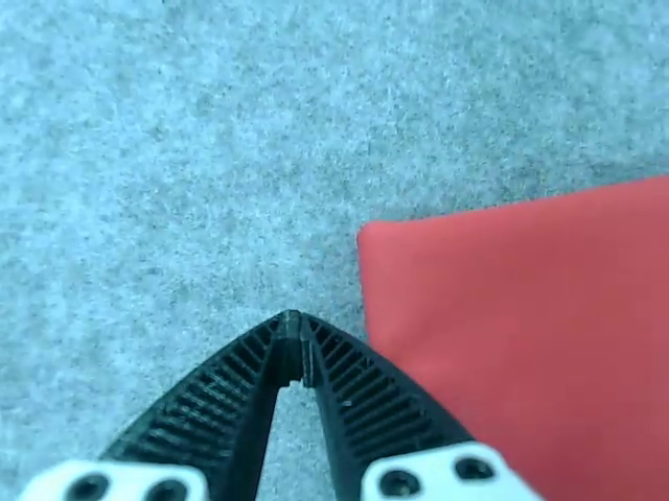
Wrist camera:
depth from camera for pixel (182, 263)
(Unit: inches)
5.8 in, roughly.

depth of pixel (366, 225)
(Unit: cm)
It's roughly 14.8 cm from the lens.

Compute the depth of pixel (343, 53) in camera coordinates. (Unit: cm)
15.2 cm.

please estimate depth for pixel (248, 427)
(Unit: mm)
Around 90 mm.

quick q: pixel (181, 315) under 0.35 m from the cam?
yes

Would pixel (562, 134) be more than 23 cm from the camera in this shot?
no

